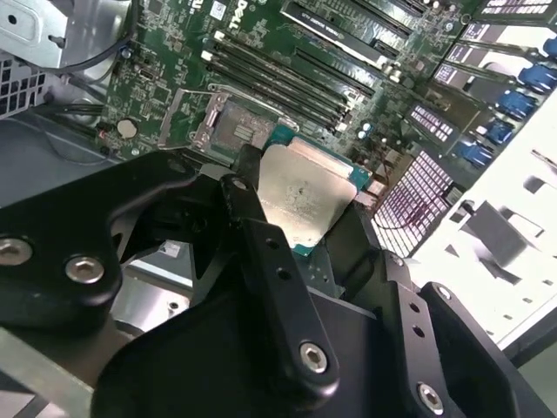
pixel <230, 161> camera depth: 39 cm
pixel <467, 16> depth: 32 cm
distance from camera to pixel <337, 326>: 8 cm
